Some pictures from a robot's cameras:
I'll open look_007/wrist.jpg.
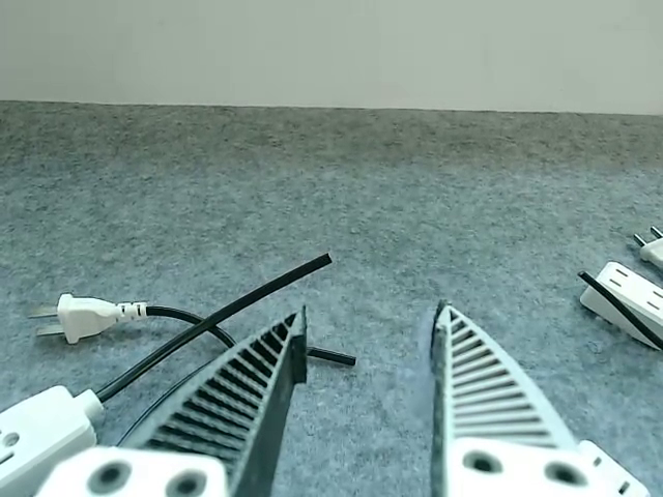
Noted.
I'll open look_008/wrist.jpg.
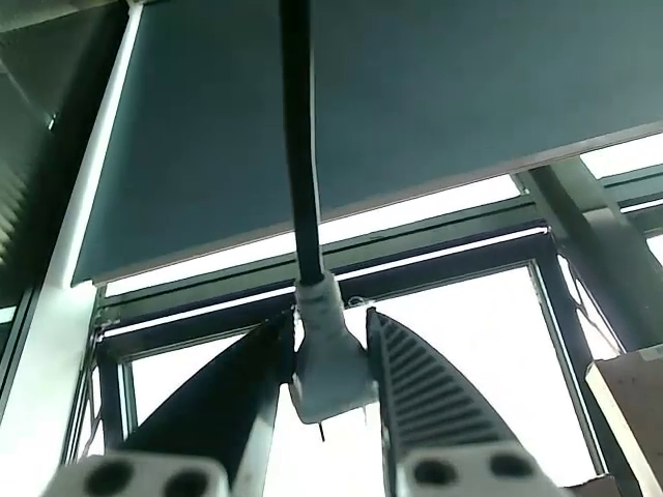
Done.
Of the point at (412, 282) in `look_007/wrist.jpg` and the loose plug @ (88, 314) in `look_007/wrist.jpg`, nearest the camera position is the loose plug @ (88, 314) in `look_007/wrist.jpg`.
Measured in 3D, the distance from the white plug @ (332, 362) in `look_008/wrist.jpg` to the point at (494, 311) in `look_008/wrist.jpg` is 80 cm.
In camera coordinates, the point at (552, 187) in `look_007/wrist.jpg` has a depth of 38 cm.
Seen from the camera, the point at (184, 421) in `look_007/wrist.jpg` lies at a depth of 9 cm.
